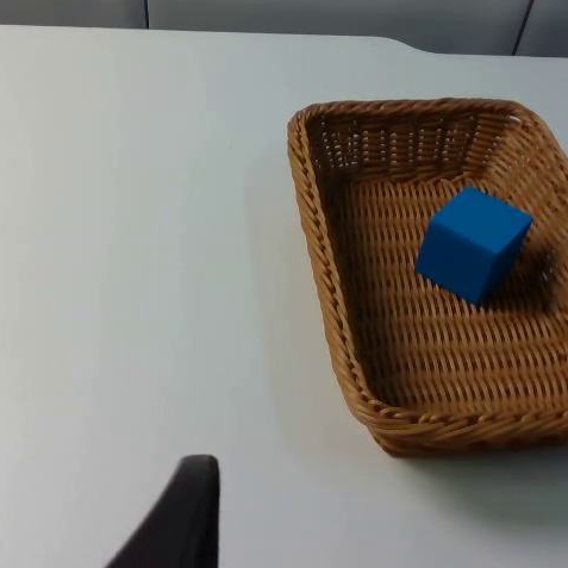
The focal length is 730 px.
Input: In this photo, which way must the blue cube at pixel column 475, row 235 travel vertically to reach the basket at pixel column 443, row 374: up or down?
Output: down
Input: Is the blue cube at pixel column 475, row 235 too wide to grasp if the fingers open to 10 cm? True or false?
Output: false
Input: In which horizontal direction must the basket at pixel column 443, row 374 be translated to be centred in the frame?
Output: left
